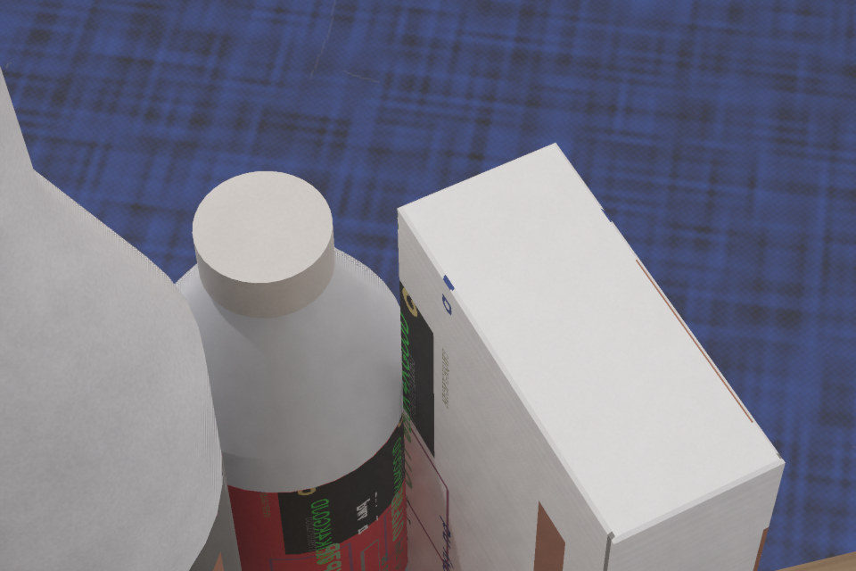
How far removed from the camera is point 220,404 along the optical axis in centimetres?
46.5

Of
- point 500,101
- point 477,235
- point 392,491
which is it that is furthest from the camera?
point 500,101

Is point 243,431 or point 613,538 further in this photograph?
point 243,431

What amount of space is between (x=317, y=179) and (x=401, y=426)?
0.168 meters

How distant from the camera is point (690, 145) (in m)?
0.654

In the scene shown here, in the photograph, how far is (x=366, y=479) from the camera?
0.491 metres

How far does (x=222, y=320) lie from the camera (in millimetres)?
457

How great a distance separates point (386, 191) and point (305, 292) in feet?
0.655

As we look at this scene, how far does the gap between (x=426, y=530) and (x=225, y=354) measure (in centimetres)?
8.6

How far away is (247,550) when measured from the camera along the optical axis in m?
0.506

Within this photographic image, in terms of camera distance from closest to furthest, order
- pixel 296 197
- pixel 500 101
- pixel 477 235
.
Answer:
1. pixel 477 235
2. pixel 296 197
3. pixel 500 101

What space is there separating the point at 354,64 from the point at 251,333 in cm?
23.4

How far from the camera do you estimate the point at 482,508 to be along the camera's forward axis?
460 millimetres

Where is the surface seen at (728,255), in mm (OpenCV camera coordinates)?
(90, -9, 630)

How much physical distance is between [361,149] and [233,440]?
20.3cm

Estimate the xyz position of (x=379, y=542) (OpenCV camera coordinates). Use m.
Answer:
(-0.012, 0.064, 0.520)

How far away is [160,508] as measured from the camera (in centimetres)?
37.6

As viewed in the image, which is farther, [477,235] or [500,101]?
[500,101]

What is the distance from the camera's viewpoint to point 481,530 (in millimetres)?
468

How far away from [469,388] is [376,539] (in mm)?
98

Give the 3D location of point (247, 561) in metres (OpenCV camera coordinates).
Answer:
(-0.044, 0.067, 0.510)

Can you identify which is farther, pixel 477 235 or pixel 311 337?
pixel 311 337

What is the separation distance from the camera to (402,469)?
0.511 m
